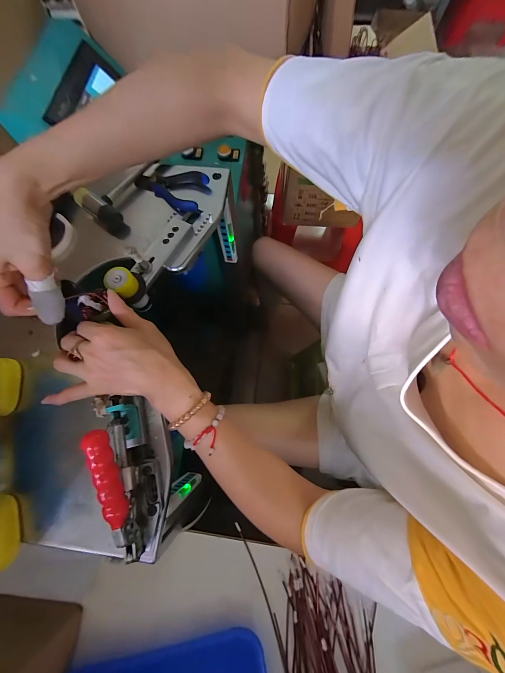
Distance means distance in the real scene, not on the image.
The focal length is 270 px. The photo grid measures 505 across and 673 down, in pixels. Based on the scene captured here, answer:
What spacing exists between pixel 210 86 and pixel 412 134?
0.182 meters

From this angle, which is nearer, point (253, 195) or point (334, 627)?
point (334, 627)

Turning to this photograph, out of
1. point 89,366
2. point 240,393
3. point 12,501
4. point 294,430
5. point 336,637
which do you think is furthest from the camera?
point 240,393

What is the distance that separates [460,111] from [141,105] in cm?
23.5

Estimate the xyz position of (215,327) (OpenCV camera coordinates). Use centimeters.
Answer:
(-14.1, -3.1, 101.4)

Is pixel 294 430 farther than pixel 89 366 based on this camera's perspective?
Yes

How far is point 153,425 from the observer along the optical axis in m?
0.332

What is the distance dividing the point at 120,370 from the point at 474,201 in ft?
1.062

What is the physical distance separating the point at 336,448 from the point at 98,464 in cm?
39.6

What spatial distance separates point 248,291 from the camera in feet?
3.305

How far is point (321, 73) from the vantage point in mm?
211

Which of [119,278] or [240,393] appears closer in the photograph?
[119,278]

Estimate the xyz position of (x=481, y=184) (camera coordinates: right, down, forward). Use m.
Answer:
(0.143, -0.095, 0.168)

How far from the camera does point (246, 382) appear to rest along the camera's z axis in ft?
3.498

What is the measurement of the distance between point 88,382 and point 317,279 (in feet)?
1.779

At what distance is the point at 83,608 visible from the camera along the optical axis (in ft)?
1.217

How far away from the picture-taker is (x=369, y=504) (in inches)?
9.91

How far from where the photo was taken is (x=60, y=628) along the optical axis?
339 mm

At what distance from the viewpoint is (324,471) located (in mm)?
511

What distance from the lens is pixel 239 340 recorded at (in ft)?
3.459

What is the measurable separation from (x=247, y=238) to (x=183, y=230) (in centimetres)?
56.8

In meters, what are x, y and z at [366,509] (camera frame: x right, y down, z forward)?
(0.104, 0.158, 0.247)

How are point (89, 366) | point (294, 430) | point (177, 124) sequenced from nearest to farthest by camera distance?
point (177, 124) < point (89, 366) < point (294, 430)
